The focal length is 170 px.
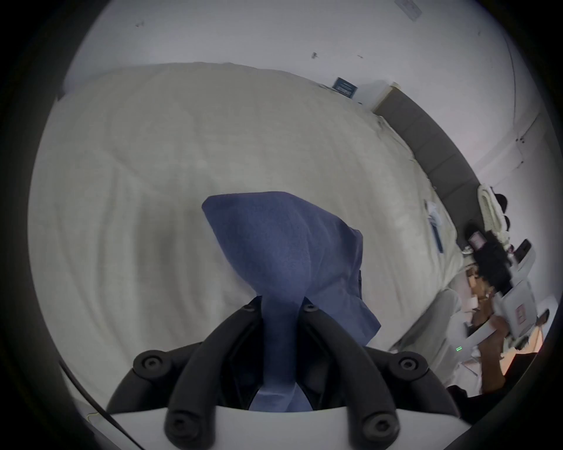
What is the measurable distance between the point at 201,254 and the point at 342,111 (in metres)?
0.789

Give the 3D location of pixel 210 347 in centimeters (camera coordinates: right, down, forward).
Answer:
(-3.0, 5.2, 5.4)

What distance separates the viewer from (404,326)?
0.261 m

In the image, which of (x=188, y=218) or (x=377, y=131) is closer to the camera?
(x=188, y=218)

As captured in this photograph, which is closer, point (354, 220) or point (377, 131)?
point (354, 220)

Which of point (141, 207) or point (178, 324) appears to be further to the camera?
point (141, 207)

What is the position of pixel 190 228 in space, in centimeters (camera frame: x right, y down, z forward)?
(-11.5, 0.4, 18.9)

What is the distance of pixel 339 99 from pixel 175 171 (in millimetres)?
943

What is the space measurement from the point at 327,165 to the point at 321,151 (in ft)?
0.148

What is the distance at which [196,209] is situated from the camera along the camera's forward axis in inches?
7.94

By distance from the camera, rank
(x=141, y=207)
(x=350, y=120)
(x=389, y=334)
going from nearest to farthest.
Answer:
1. (x=141, y=207)
2. (x=389, y=334)
3. (x=350, y=120)

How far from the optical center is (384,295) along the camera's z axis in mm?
270

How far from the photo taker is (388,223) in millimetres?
364

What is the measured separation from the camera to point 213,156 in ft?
0.804

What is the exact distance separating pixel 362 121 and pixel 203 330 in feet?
3.098

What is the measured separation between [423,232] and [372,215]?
0.311 meters

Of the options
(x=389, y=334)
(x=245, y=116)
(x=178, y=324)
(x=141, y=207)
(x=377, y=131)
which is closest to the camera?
(x=178, y=324)

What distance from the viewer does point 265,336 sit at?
3.42 inches

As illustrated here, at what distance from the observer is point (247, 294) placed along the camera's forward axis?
18.4 cm

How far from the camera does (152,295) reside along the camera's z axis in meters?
0.140

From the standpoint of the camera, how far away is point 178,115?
0.828 feet

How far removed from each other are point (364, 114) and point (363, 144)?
47.8 cm

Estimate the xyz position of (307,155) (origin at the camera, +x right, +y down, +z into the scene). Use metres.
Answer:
(0.055, -0.152, 0.339)
